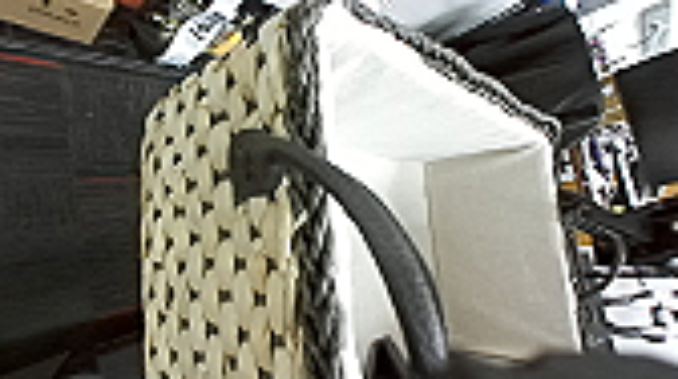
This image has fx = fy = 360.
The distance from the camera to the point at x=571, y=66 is one thousand two hundred eighty-three millimetres.
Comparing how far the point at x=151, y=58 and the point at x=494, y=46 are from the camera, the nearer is the point at x=151, y=58.
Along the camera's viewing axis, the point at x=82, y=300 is eight hundred twenty-eight millimetres out.
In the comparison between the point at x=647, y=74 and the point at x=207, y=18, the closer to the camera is the point at x=207, y=18.
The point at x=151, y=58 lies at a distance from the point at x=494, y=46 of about one thousand two hundred eighty-one millimetres.
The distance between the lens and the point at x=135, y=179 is nine hundred sixty millimetres.
